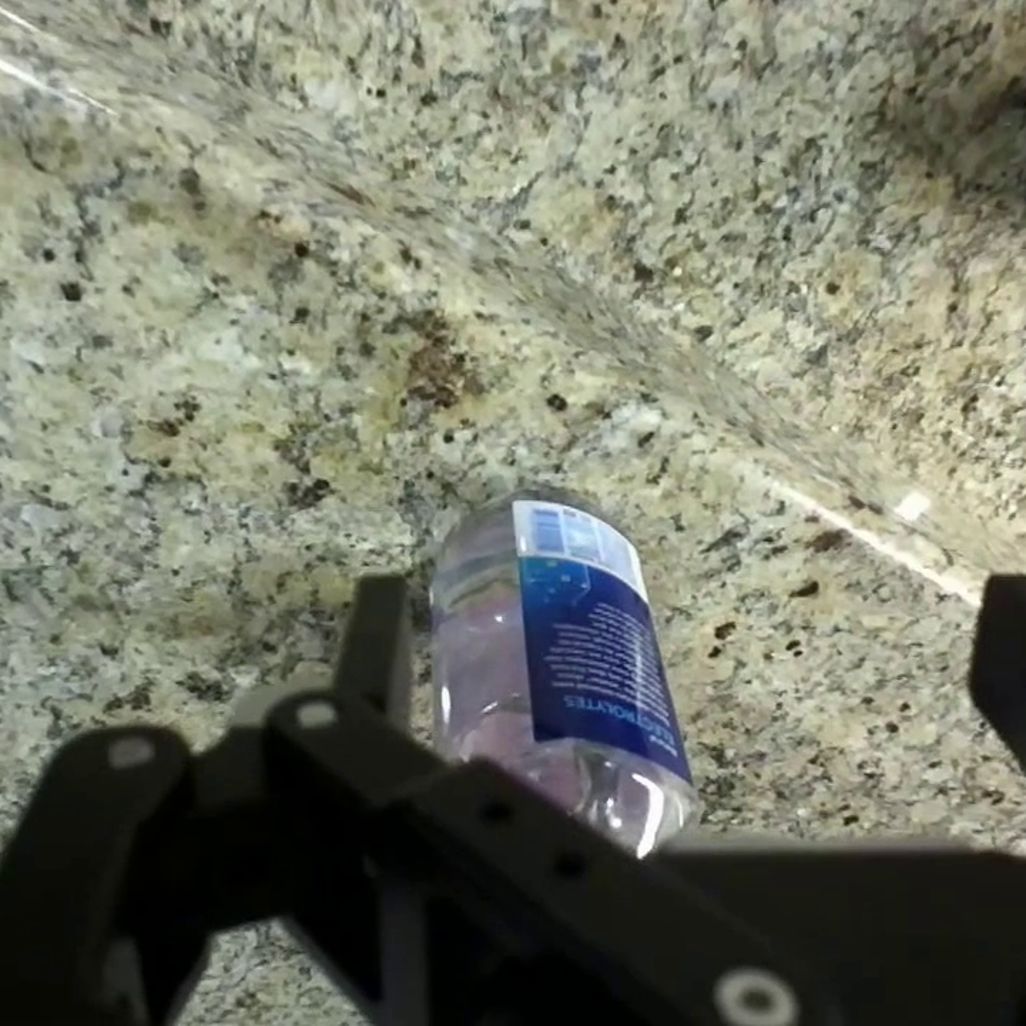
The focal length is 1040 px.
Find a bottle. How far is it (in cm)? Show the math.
Position in the image: (550, 686)
Edges: (435, 708), (658, 654)
Apparent size = sqrt((658 - 435)^2 + (708 - 654)^2) = 229 px
Physical size ≈ 6.7 cm
Distance = focal length * physical size / apparent size = 1040 * 6.7 / 229 = 30.4 cm
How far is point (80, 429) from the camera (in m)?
0.342
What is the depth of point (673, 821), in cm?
27.3
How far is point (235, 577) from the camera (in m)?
0.381
